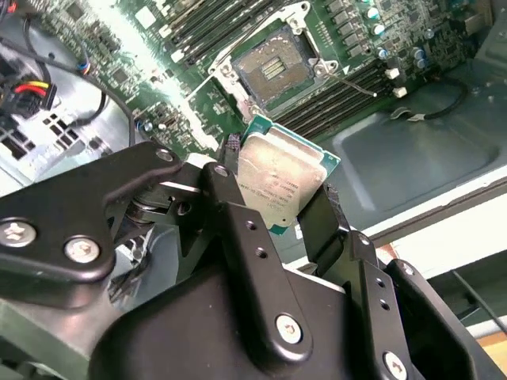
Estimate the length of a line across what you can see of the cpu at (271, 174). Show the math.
Physical size: about 4.1 cm
Edges: (239, 155), (311, 198)
Apparent size = sqrt((311 - 239)^2 + (198 - 155)^2) = 84 px
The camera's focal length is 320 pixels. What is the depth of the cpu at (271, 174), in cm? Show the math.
Distance = focal length * physical size / apparent size = 320 * 4.1 / 84 = 15.6 cm
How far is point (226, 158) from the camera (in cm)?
13.2
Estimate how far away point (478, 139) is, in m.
0.217
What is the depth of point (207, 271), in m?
0.077
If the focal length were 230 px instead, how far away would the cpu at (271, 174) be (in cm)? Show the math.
Distance = focal length * physical size / apparent size = 230 * 4.1 / 84 = 11.2 cm
